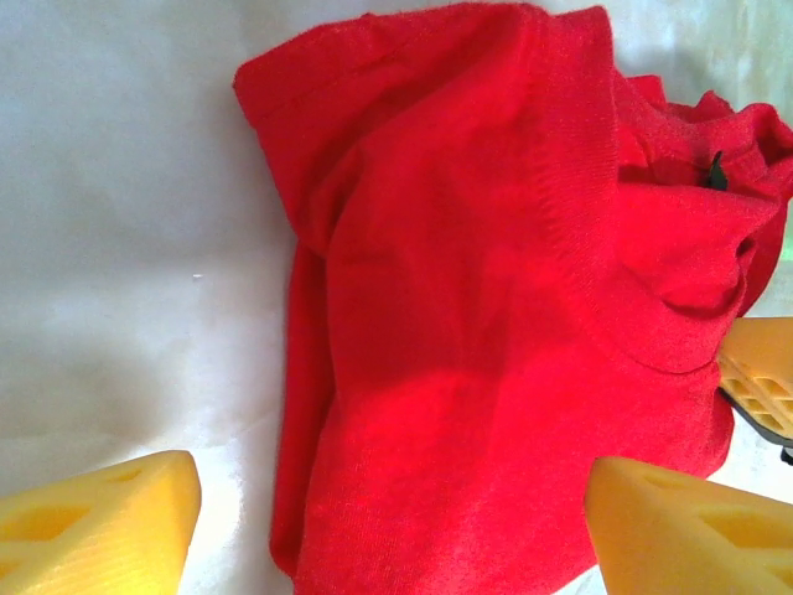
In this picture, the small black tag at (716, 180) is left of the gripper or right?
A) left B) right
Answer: B)
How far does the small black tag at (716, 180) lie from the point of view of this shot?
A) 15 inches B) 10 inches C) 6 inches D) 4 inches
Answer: C)
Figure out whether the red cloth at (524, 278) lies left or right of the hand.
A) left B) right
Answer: B)
